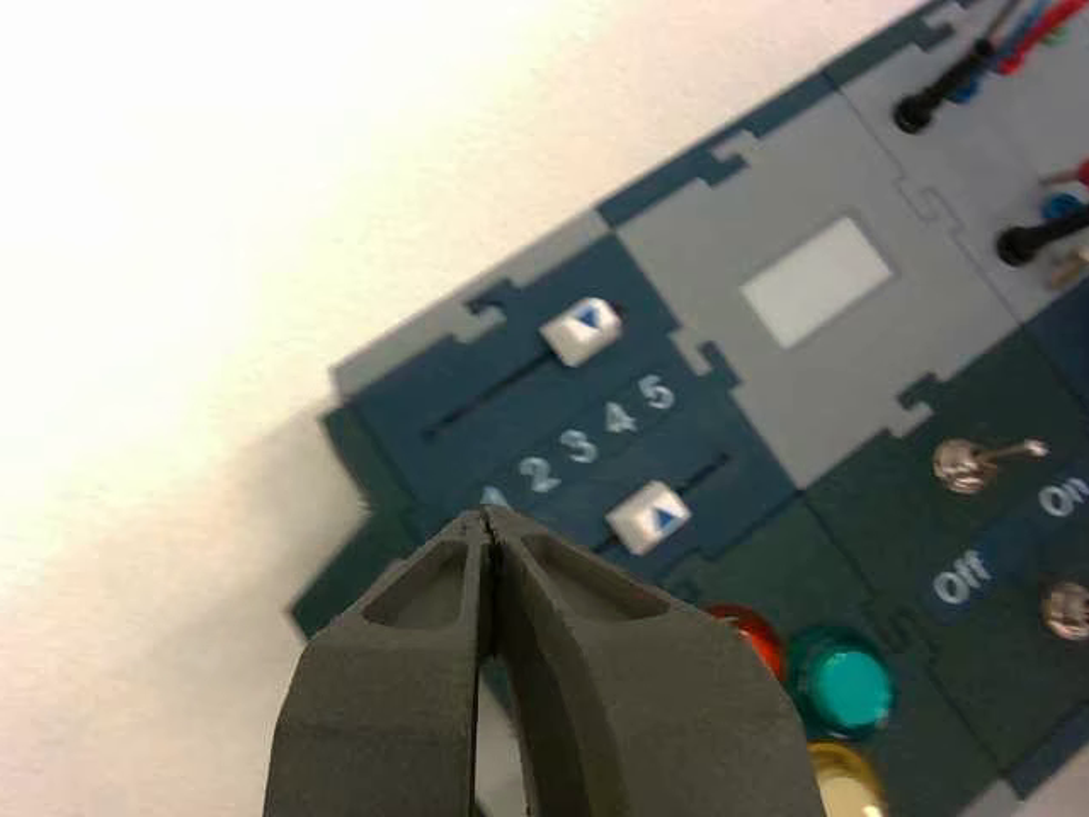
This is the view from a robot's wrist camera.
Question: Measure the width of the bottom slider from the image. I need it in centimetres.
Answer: 2.0 centimeters

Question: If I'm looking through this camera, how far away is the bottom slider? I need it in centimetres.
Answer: 20.5 centimeters

